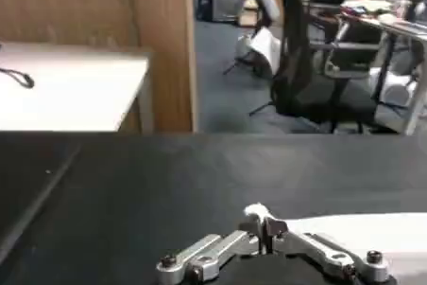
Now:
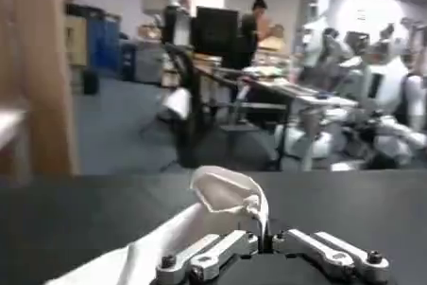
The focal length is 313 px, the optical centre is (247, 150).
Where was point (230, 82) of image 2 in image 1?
[327, 20]
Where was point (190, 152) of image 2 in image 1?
[289, 99]
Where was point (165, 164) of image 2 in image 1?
[252, 108]
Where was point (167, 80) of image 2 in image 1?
[245, 19]
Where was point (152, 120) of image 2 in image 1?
[234, 62]
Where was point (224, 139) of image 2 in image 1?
[330, 86]
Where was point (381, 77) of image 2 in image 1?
out of view
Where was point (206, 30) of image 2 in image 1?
out of view
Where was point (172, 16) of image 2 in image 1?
out of view
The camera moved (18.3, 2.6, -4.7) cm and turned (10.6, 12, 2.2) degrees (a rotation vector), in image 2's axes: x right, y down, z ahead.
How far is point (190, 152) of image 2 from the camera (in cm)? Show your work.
In image 1: (289, 99)
Lens distortion: small
Without the rotation = (289, 99) rotated by (-10.6, -12, -2.2) degrees = (222, 157)
Shift in x = 222 - 190 = 32 px
Pixels from centre = 222 - 247 = -25 px
Depth = (focal length * move right - pixels from centre * move ahead) / shift = (313 * 18.3 - (-25) * (-4.7)) / 32 = (5727.9 - 117.5) / 32 = 5610.4 / 32 = 175.3 cm
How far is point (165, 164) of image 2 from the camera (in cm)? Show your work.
In image 1: (252, 108)
Lens distortion: small
Without the rotation = (252, 108) rotated by (-10.6, -12, -2.2) degrees = (185, 167)
Shift in x = 185 - 165 = 20 px
Pixels from centre = 185 - 247 = -62 px
Depth = (focal length * move right - pixels from centre * move ahead) / shift = (313 * 18.3 - (-62) * (-4.7)) / 20 = (5727.9 - 291.4) / 20 = 5436.5 / 20 = 271.8 cm
